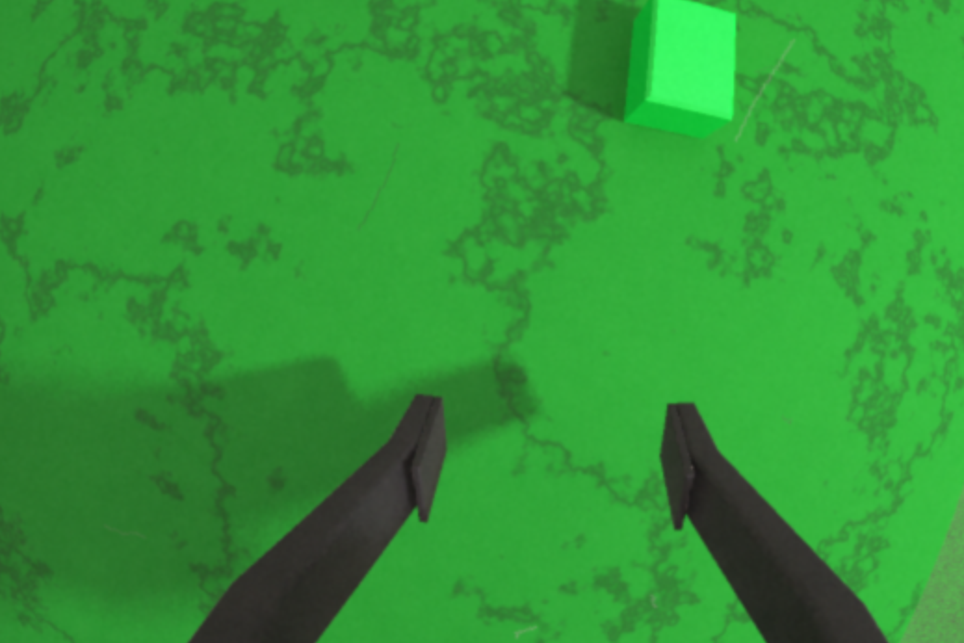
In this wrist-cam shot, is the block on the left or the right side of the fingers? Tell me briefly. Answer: Pretty sure it's right.
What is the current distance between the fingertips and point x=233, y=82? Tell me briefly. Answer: Point x=233, y=82 is 13.2 cm away.
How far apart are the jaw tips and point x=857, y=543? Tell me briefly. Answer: Roughly 13.3 cm.
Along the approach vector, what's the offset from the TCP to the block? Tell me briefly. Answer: Close to 5.3 cm.
